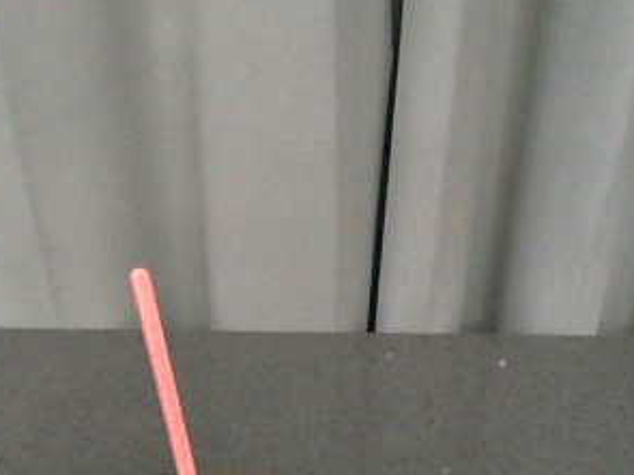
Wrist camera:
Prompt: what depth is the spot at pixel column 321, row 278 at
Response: approx. 642 millimeters

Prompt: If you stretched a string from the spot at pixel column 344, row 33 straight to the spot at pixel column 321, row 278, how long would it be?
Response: approx. 181 millimeters

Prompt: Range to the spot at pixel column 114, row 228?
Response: approx. 634 millimeters

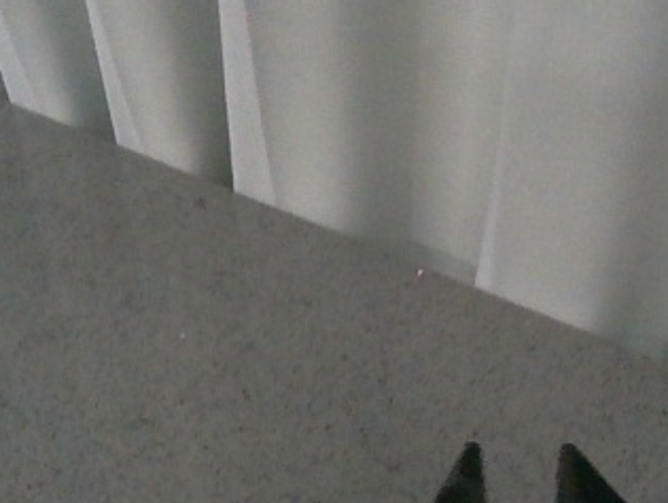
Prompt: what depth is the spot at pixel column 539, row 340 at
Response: approx. 500 millimeters

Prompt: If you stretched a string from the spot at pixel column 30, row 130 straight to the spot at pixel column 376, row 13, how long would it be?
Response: approx. 374 millimeters

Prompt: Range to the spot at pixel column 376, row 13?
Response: approx. 515 millimeters

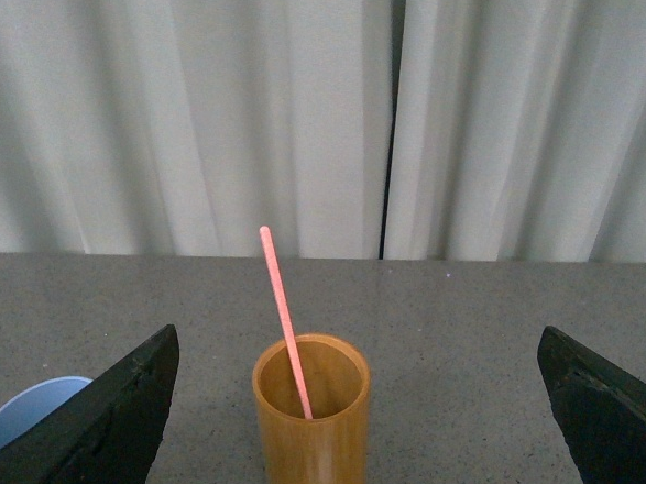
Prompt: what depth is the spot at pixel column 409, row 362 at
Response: approx. 484 millimeters

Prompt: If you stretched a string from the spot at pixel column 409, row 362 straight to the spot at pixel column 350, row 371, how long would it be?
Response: approx. 184 millimeters

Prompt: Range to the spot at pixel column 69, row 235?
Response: approx. 702 millimeters

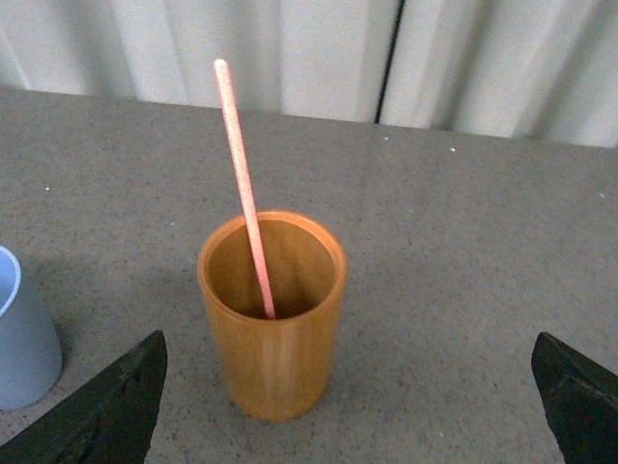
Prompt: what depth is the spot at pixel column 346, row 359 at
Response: approx. 341 millimeters

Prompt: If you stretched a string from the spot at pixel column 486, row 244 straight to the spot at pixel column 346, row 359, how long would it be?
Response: approx. 193 millimeters

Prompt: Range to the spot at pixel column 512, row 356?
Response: approx. 352 millimeters

